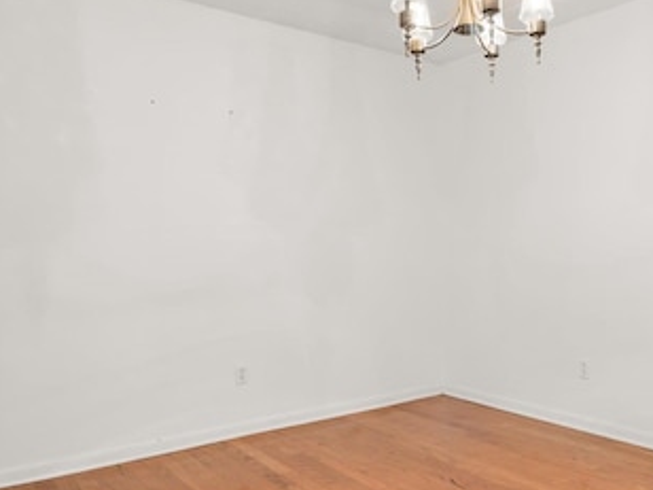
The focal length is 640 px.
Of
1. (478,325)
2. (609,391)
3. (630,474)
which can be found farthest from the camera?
(478,325)

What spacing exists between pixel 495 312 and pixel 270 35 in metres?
2.53

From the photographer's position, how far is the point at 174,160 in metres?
4.05

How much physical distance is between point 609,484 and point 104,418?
2.76 m

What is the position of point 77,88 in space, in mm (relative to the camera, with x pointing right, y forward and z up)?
(-1316, 3778, 854)

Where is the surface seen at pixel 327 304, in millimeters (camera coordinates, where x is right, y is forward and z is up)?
(36, 4596, -426)

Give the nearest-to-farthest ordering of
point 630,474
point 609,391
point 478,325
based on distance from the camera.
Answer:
point 630,474 → point 609,391 → point 478,325

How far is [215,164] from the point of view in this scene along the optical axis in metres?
4.18

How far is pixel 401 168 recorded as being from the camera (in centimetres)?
494

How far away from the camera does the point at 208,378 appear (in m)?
4.13

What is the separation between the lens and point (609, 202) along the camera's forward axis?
3.74m

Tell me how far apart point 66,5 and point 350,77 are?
185cm

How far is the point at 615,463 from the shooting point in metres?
3.26

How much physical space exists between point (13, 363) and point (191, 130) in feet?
5.29

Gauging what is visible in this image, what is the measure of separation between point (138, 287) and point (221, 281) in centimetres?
50

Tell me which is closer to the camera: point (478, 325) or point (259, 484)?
point (259, 484)

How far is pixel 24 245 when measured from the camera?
3.63m

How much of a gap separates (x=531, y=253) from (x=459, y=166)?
3.37 ft

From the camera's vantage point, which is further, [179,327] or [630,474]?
[179,327]

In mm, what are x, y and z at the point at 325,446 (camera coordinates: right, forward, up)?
(17, 3896, -1223)

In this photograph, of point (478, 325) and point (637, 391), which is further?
point (478, 325)

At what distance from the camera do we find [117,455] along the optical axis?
3824 mm

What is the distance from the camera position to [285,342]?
14.5ft
